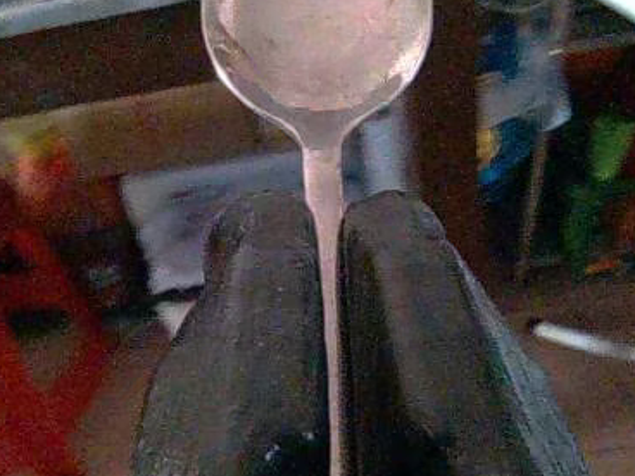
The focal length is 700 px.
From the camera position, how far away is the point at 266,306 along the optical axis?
70mm

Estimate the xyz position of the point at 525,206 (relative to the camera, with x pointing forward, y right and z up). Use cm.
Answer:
(108.5, 31.6, 5.0)

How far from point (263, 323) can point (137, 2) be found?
19.81 inches

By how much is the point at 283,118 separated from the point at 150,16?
0.45 m

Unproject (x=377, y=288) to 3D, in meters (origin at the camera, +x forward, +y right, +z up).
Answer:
(0.073, 0.006, -0.005)

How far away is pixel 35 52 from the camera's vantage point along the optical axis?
1.761ft

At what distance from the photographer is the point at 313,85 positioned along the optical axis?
0.398 ft

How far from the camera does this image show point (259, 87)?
122 millimetres

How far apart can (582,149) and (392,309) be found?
107.2 centimetres

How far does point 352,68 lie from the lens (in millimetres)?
122

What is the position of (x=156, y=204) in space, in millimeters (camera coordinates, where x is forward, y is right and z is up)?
(1160, -273, 57)

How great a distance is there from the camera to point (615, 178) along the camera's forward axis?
1040 mm

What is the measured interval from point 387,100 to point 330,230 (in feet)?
0.08

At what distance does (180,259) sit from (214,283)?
982 millimetres

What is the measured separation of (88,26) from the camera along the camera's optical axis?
0.52 meters

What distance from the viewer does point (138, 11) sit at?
51.9 cm

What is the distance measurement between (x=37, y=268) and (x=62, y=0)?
67.3cm

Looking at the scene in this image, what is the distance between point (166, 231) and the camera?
1102 mm
